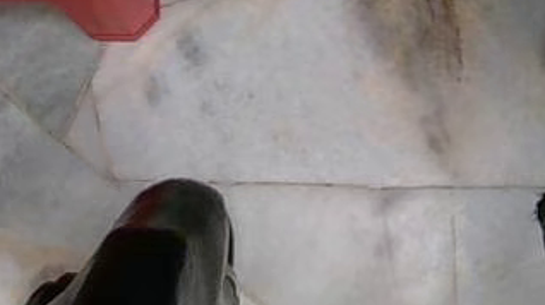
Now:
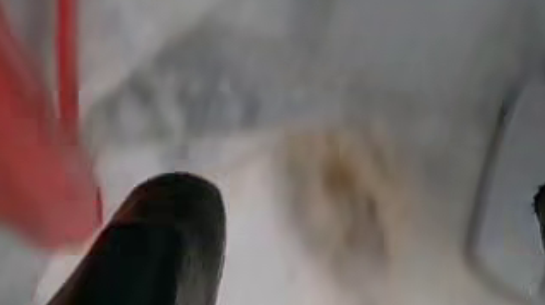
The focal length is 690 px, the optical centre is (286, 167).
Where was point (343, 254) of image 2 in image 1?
[414, 53]
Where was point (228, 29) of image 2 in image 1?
out of view
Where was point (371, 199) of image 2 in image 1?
out of view
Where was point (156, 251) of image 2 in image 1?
on the gripper
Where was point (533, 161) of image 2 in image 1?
out of view
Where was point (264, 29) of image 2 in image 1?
out of view
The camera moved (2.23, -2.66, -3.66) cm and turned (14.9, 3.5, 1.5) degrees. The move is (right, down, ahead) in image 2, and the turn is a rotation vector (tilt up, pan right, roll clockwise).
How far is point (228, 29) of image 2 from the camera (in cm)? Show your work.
In image 1: out of view, so can't triangulate
Estimated depth ≈ 75.2 cm
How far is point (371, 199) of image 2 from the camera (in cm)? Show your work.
In image 1: out of view, so can't triangulate
Estimated depth ≈ 71.5 cm
